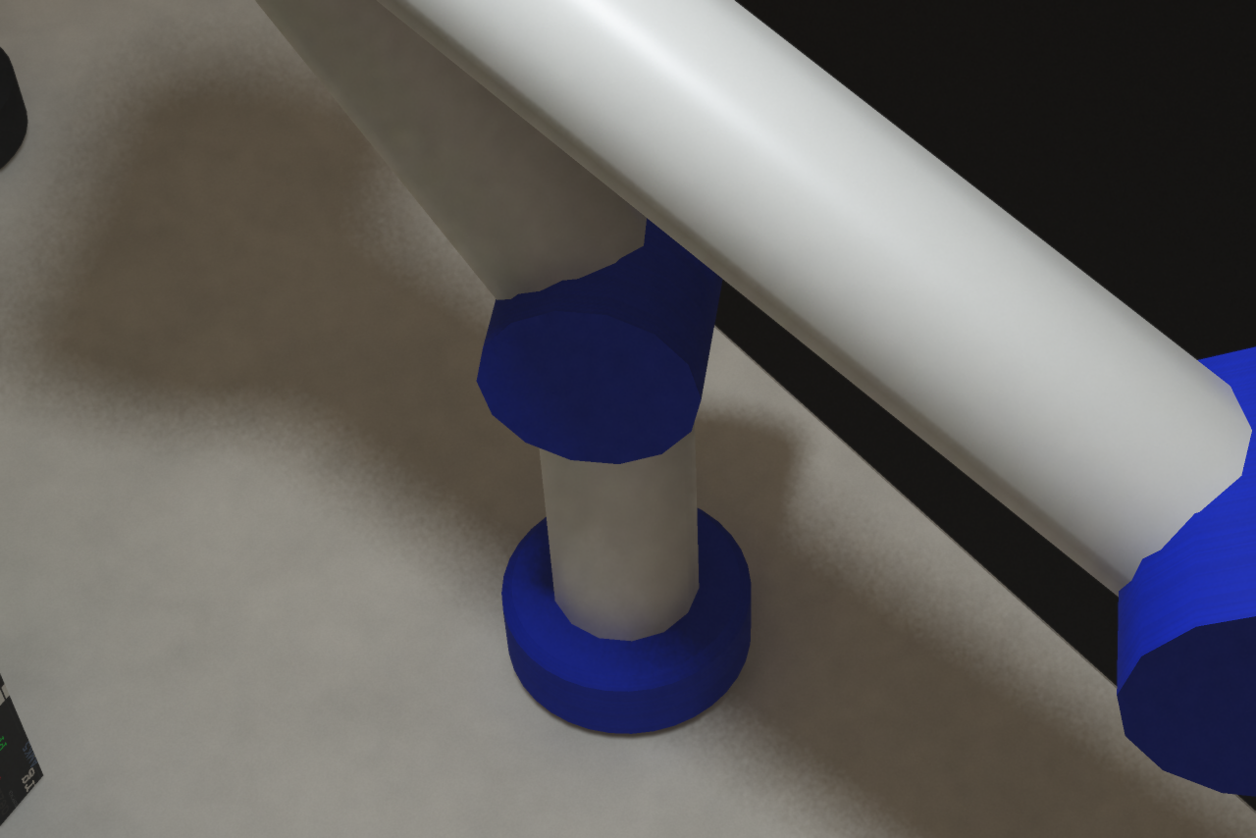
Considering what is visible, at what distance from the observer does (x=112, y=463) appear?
934 millimetres

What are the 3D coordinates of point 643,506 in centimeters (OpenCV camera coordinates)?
(0.5, 2.9, 76.8)

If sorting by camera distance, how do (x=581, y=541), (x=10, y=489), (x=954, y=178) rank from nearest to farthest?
(x=954, y=178)
(x=581, y=541)
(x=10, y=489)

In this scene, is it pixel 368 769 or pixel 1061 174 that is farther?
pixel 1061 174

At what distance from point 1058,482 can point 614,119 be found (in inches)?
5.13

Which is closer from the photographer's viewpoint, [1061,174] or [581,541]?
[581,541]

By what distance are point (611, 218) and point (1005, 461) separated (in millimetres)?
211

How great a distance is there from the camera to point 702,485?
3.000 feet

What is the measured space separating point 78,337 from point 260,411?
95mm

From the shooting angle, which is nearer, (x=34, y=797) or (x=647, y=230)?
(x=647, y=230)

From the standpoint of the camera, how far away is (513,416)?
720 mm

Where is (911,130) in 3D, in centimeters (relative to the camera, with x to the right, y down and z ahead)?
(24.0, -24.4, 194.1)

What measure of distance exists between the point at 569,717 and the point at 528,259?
218 millimetres

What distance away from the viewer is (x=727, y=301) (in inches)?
71.52

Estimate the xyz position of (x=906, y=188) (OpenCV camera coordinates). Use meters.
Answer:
(0.063, -0.052, 0.516)

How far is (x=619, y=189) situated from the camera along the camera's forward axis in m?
0.54

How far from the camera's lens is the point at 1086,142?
6.307ft

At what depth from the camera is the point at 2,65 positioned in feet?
3.44

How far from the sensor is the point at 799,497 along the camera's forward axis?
2.980 feet

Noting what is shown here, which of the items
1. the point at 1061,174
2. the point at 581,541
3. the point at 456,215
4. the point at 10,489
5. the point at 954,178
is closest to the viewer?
the point at 954,178

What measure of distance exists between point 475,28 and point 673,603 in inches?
12.85

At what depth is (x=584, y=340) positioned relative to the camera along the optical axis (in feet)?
2.26
